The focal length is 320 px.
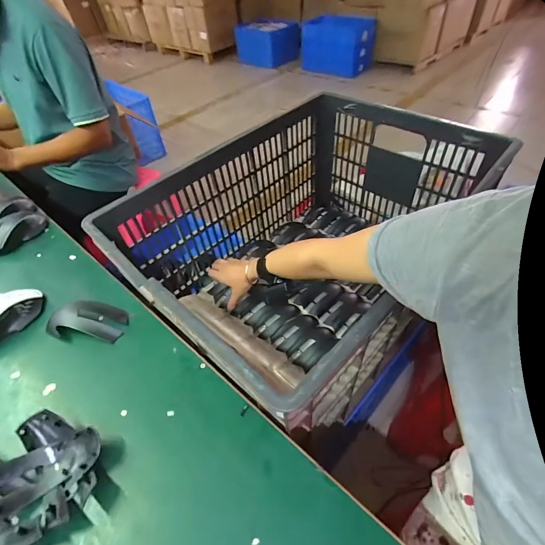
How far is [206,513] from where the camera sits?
1.067 feet

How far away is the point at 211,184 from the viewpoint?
696 millimetres

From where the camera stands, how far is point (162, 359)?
17.14 inches

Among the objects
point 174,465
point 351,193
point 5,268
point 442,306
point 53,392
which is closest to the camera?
point 442,306

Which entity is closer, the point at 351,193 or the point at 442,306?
the point at 442,306

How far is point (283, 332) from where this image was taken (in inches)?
27.86

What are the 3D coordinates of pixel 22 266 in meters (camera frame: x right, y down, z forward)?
(-0.446, -0.011, 0.579)

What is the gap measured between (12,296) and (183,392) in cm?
32.3

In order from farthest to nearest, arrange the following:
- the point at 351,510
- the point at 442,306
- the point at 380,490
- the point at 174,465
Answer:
the point at 380,490, the point at 174,465, the point at 351,510, the point at 442,306

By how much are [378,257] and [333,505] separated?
9.79 inches

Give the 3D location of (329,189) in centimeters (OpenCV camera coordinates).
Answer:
(17.9, -26.0, 101.1)

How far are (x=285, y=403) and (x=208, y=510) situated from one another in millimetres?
136

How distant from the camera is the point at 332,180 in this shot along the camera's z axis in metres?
0.977

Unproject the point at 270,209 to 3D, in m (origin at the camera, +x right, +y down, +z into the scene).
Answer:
(-0.005, -0.173, 0.893)

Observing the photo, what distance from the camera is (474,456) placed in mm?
346

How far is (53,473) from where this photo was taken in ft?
1.130

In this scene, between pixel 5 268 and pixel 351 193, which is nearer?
pixel 5 268

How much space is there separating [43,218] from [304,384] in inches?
25.47

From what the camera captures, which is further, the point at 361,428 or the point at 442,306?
the point at 361,428

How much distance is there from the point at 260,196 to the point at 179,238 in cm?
25.2

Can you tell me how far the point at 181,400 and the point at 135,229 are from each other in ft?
1.158

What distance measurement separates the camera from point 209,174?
0.678m

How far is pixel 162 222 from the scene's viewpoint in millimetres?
648
